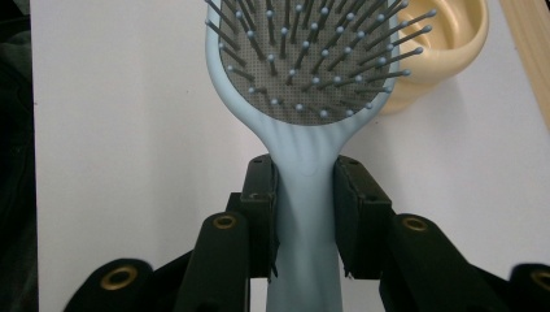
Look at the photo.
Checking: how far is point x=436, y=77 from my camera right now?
20.0 centimetres.
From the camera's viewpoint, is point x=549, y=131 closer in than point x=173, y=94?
No.
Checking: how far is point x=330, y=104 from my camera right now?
9.0 centimetres.
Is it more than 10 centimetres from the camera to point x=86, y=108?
Yes.
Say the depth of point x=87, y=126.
24.7 centimetres.
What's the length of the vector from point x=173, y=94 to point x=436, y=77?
21.9 centimetres.
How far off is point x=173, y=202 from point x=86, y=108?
11.5 centimetres.
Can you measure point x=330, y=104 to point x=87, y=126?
24.1 centimetres.
